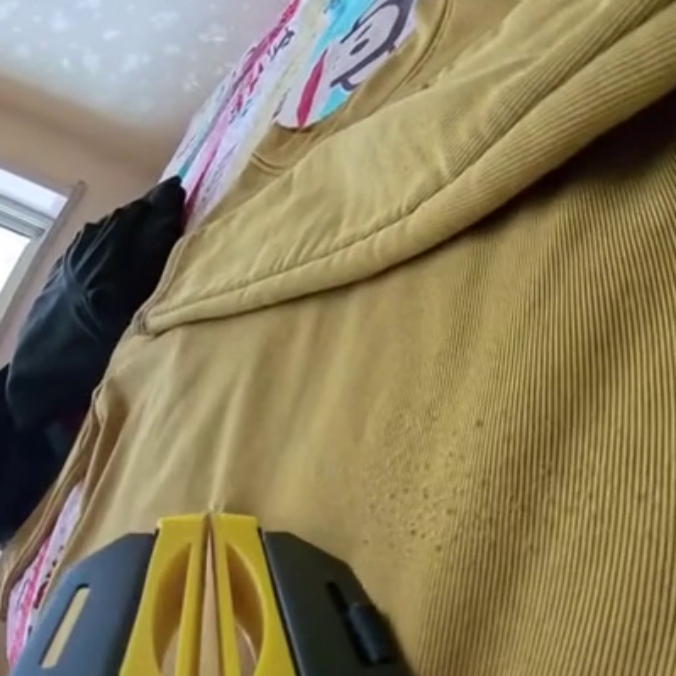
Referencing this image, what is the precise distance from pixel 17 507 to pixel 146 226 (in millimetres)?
390

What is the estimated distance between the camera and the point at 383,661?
0.069 meters

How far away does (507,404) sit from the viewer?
9.2cm

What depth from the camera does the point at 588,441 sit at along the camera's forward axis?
7.6 centimetres

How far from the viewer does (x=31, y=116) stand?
1459 millimetres

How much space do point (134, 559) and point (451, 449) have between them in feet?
0.228

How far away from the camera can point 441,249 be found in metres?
0.142

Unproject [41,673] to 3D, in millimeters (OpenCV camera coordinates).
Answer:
(-46, 51, 51)

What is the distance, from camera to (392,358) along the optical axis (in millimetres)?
133

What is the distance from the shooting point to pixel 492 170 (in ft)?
0.402

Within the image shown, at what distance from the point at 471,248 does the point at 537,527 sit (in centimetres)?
7.8

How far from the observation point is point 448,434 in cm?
10.0

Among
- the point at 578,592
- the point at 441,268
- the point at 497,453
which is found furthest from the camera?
the point at 441,268

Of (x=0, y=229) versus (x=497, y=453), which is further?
(x=0, y=229)

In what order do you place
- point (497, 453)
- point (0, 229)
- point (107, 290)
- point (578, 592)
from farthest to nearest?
point (0, 229) > point (107, 290) > point (497, 453) > point (578, 592)

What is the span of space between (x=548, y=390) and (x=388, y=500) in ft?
0.136

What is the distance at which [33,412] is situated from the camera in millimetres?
469

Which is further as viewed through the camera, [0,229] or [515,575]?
[0,229]

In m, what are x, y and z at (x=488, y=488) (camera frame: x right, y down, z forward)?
(0.028, 0.025, 0.083)

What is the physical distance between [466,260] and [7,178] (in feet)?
5.900

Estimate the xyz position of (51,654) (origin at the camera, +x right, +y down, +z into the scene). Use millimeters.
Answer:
(-46, 50, 56)

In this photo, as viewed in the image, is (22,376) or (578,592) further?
(22,376)

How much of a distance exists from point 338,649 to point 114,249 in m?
0.494
